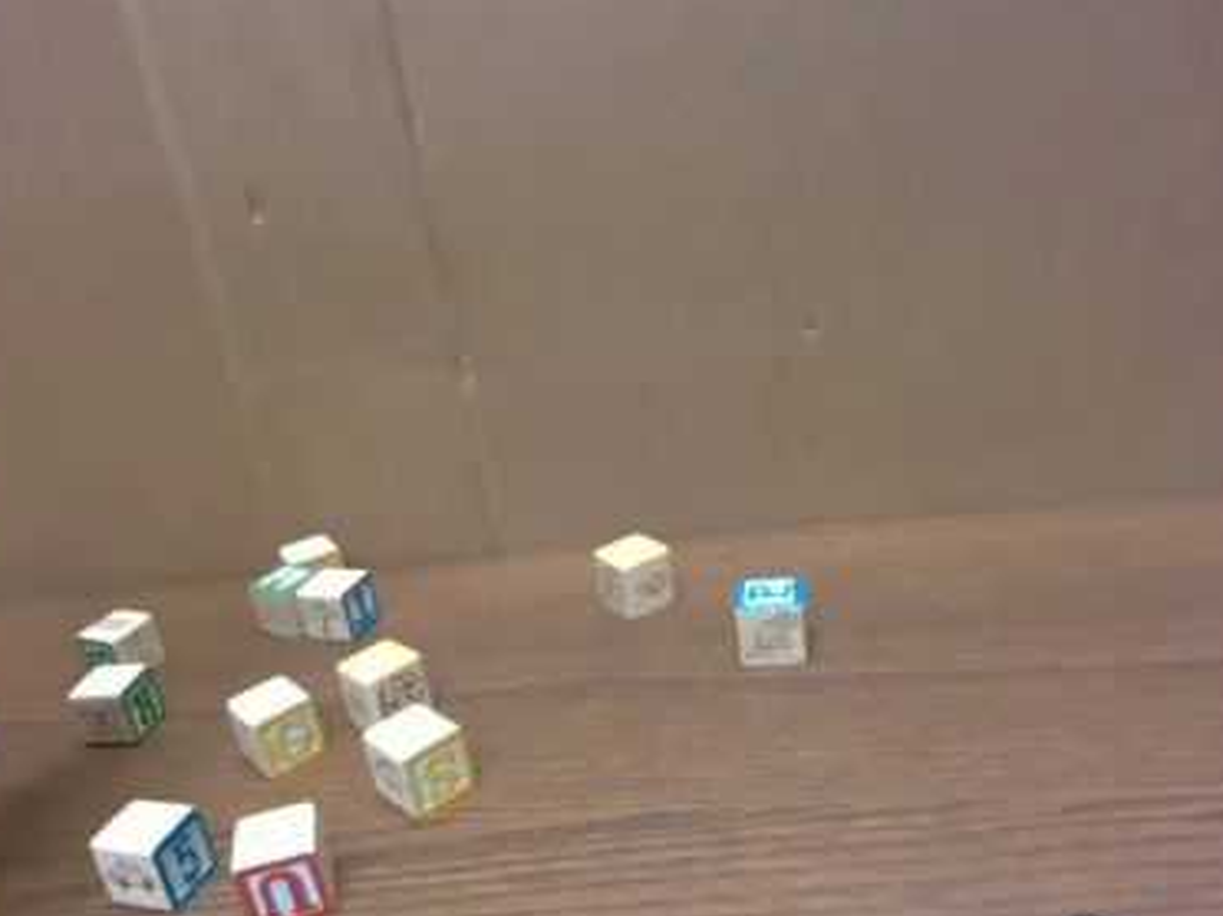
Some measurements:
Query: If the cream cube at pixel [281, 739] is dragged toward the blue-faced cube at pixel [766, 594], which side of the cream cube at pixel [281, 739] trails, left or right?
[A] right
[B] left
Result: B
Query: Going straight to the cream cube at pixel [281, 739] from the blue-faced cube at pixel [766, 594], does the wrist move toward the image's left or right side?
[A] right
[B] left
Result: B
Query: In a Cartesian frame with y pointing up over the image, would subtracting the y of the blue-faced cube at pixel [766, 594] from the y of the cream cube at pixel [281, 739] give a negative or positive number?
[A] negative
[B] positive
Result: A
